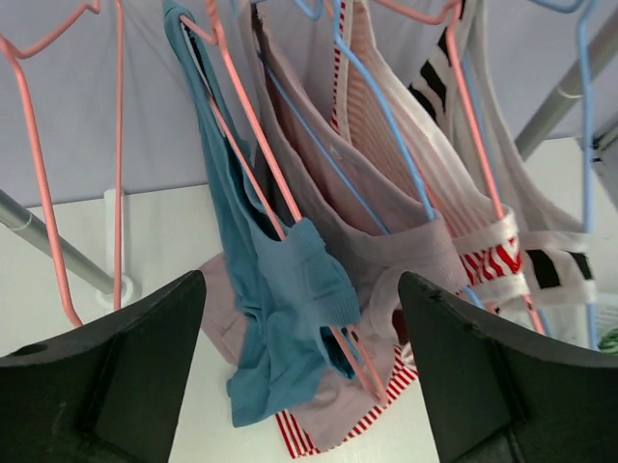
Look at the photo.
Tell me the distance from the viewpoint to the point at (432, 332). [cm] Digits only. 11.6
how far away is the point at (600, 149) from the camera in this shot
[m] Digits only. 0.755
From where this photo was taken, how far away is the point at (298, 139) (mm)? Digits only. 362
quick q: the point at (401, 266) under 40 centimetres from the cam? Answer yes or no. yes
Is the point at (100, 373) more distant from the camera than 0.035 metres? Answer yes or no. yes
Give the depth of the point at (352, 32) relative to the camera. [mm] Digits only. 332
